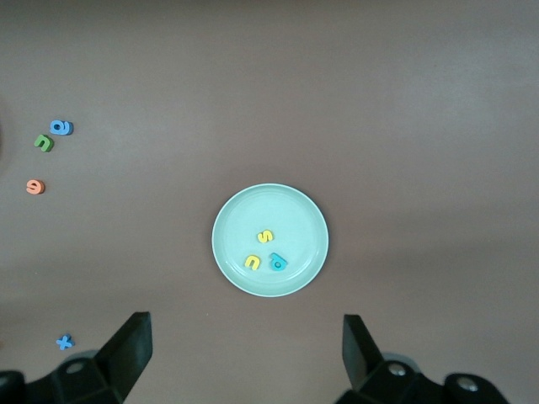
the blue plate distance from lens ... 22 in.
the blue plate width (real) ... 8 in.
